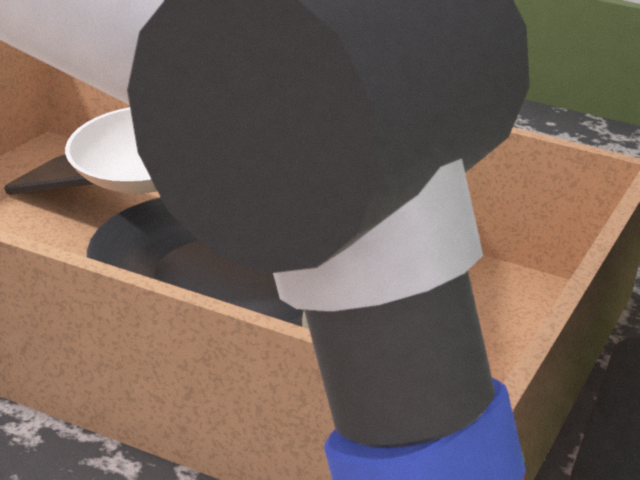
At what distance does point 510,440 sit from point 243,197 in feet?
0.486

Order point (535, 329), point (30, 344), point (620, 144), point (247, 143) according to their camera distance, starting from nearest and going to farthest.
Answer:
1. point (247, 143)
2. point (30, 344)
3. point (535, 329)
4. point (620, 144)

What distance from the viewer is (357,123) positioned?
382 millimetres

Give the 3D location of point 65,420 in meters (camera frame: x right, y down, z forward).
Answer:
(-0.169, 0.120, 0.833)

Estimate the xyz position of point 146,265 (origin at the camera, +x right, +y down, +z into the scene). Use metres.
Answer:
(-0.140, 0.021, 1.013)

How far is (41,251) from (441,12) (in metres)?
0.434

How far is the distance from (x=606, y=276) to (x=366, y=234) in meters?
0.494

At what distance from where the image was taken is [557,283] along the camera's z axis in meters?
1.060

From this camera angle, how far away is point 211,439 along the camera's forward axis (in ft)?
2.569

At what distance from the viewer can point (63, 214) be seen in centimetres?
109.3

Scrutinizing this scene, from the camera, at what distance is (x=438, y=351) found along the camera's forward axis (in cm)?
44.6

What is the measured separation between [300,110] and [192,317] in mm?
376

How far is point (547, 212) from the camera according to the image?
1.053 meters

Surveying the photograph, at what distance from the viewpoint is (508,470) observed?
1.574ft

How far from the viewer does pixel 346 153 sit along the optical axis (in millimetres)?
388

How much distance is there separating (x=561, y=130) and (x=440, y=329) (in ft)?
3.210

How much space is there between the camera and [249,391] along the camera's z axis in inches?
29.71

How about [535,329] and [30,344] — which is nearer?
[30,344]

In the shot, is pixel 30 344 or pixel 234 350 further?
pixel 30 344

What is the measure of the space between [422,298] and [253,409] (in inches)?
13.30

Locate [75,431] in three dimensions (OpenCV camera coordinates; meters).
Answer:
(-0.160, 0.126, 0.824)

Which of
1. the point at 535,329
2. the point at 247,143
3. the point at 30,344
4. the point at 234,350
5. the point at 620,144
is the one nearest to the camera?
the point at 247,143

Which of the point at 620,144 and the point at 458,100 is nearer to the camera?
the point at 458,100
